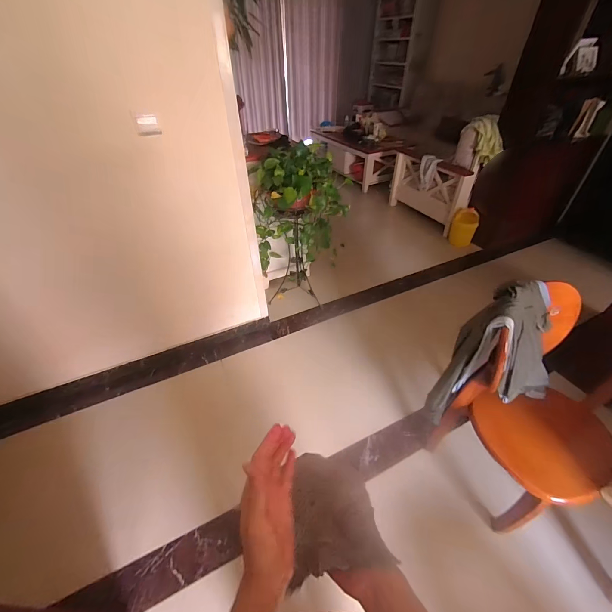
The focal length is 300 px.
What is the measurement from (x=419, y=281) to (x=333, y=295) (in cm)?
67.9

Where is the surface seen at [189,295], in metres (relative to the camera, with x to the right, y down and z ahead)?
(-0.682, -0.059, 1.737)

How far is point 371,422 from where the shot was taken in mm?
1836

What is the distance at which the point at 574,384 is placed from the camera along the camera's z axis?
164.6cm

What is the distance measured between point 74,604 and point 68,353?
36.83 inches

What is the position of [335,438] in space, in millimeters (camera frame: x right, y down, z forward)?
(185, 835, 1874)

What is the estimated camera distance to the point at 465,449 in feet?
4.179

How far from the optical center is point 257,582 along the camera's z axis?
28.0cm

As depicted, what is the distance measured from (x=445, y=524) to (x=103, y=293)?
6.040 feet

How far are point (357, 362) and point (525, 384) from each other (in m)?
1.022

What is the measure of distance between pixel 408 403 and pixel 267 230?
1.284 meters

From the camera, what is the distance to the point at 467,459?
4.144ft

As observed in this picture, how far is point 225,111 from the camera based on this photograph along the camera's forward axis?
1.264 metres

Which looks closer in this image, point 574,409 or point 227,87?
point 574,409

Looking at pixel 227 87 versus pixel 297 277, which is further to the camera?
pixel 297 277

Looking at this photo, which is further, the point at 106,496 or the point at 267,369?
the point at 267,369

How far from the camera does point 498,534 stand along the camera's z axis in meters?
1.137

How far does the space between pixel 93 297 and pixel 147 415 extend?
630mm

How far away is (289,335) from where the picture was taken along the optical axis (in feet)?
6.429

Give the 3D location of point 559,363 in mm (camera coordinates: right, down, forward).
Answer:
(1482, 338, 1740)

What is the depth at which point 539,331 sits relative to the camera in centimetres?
92.6

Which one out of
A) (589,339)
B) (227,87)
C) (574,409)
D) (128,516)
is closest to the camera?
(574,409)

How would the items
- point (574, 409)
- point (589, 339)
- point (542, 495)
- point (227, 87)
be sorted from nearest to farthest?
1. point (542, 495)
2. point (574, 409)
3. point (227, 87)
4. point (589, 339)
